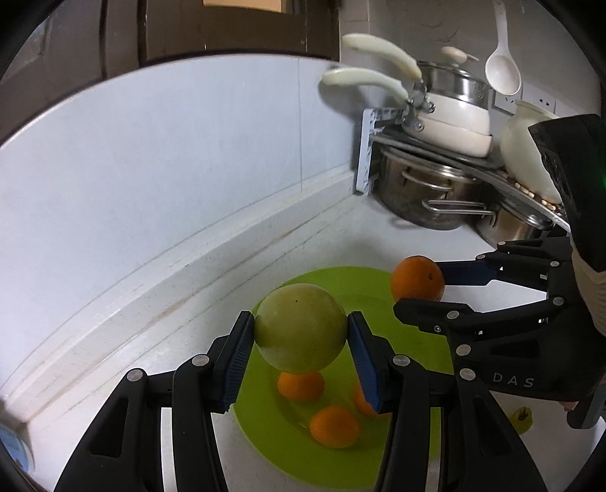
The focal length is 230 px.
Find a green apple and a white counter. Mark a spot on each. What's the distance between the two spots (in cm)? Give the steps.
Green apple: at (301, 327), depth ≈ 10.0 cm
White counter: at (322, 235), depth ≈ 34.0 cm
Difference in the image plane ≈ 7.1 cm
Depth difference = 34.0 − 10.0 = 24.0 cm
Total distance = √(difference in the image plane² + depth difference²) = √(7.1² + 24.0²) = 25.0 cm
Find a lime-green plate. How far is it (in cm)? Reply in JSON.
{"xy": [265, 435], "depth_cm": 13.4}
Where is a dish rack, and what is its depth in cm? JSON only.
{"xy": [436, 151], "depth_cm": 27.5}
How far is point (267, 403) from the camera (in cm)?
15.7
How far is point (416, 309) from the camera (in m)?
0.127
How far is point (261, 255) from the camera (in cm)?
31.0
